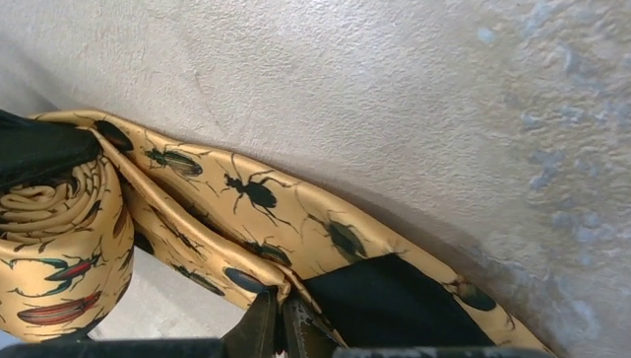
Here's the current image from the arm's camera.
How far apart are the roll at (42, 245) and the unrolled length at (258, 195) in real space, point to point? 2.8 in
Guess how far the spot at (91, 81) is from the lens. 6.0 in
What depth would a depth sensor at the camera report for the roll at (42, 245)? 5.0 in
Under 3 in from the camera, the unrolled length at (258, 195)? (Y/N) N
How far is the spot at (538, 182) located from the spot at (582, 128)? 0.5 in
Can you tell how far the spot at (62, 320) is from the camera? 5.6 in
